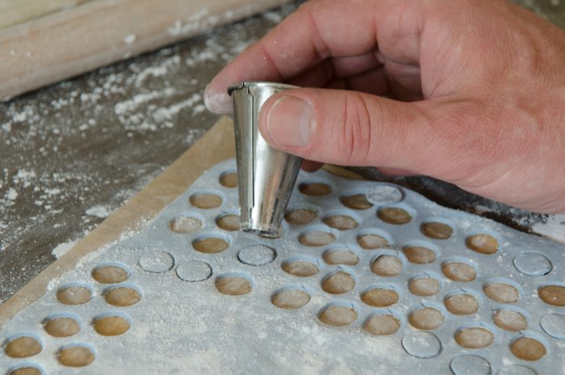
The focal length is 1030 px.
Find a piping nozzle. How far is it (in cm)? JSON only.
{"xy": [260, 162], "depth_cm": 33.0}
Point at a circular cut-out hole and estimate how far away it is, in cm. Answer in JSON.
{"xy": [290, 298], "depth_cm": 32.3}
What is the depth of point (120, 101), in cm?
43.3
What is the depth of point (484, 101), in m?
0.322
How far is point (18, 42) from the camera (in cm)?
41.0
